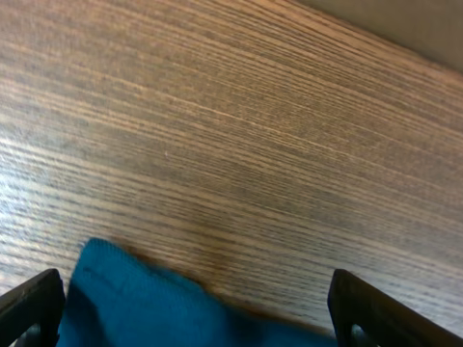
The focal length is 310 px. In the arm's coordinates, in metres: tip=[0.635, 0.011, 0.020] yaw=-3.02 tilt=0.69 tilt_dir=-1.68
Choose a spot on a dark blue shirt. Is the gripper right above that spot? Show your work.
Dark blue shirt: at (150, 308)
Spot straight below the gripper: (182, 275)
Gap right in the image ≈ -0.012 m
Gap up in the image ≈ -0.012 m
Image right, in the arm's axes = (cos(yaw), sin(yaw)) = (cos(-3.02), sin(-3.02)) = (-0.993, -0.121)
Image up, in the arm's axes = (-sin(yaw), cos(yaw)) = (0.121, -0.993)
Move = gap right × image right + gap up × image up = -0.012 × (-0.993, -0.121) + (-0.012) × (0.121, -0.993) = (0.010, 0.013) m
Goal = tip + move = (0.635, 0.011) + (0.010, 0.013) = (0.645, 0.024) m
Distance to move = √(0.010² + 0.013²) = 0.016 m
Lined up (within 0.02 m)? 0.016 < 0.02, so yes
